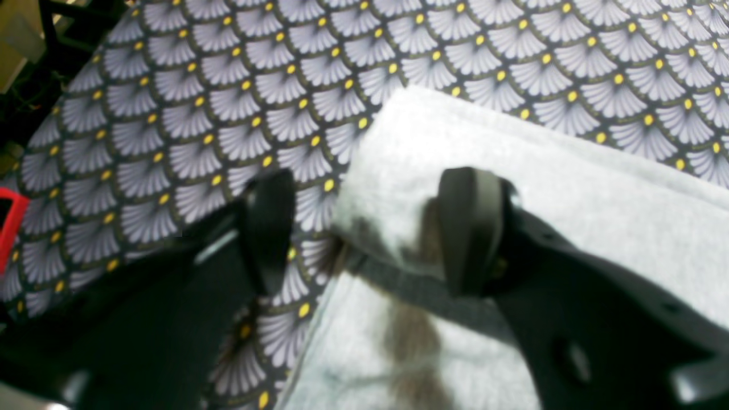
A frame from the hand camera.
Of the point at (290,304) and the point at (189,93), the camera is farther from the point at (189,93).
Of the point at (229,47) and the T-shirt seen at (512,164), the camera is farther from the point at (229,47).
Of the point at (584,52) and the point at (658,173), the camera is farther from the point at (584,52).
From the viewpoint of this photo, the point at (234,124) is 7.0 inches away.
The point at (487,68) appears at a camera distance of 7.0 inches.
The actual distance between the T-shirt seen at (512,164) and the point at (234,124) is close to 6.1 inches.
The distance separating the point at (290,304) and the point at (487,68) is roughly 6.6 inches.
